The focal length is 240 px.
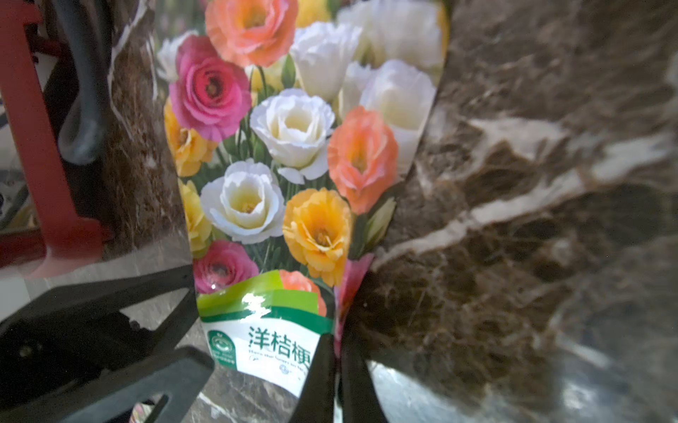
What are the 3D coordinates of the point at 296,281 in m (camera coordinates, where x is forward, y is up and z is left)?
(0.098, -0.028, 0.017)

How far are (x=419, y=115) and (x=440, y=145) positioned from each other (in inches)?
0.40

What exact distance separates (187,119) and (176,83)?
13 millimetres

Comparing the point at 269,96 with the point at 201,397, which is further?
the point at 201,397

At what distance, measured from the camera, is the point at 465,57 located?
0.208 feet

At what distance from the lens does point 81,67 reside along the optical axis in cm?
7.2

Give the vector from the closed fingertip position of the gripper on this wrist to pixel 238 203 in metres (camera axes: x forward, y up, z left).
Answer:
(0.004, 0.053, 0.042)

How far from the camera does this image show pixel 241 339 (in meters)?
0.114

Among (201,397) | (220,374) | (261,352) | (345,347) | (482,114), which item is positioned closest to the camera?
(482,114)

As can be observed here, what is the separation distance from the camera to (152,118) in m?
0.145

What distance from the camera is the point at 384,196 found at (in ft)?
0.249

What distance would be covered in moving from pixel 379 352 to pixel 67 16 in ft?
0.469

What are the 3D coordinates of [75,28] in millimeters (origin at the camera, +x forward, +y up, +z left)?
(70, 50, 77)

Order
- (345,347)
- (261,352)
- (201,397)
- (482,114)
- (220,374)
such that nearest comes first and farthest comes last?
(482,114), (345,347), (261,352), (220,374), (201,397)

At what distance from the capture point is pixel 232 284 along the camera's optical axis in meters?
0.109

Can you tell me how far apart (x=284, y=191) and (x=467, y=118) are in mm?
65

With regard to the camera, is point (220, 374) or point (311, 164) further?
point (220, 374)

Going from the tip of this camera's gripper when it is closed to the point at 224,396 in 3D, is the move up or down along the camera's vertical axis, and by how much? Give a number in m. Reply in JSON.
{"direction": "down", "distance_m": 0.065}

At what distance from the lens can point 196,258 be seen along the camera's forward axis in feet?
0.366

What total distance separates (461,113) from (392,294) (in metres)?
0.059

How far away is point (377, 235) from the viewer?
0.082 meters

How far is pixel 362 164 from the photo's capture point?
75 mm

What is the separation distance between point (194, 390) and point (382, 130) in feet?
0.356

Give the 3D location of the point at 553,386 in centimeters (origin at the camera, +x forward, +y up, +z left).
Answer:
(6.6, -4.6, -6.0)

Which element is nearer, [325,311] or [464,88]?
[464,88]

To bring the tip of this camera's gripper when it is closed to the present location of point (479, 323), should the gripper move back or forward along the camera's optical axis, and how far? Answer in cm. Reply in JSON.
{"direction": "back", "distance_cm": 2.3}

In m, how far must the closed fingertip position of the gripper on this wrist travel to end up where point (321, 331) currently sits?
0.008
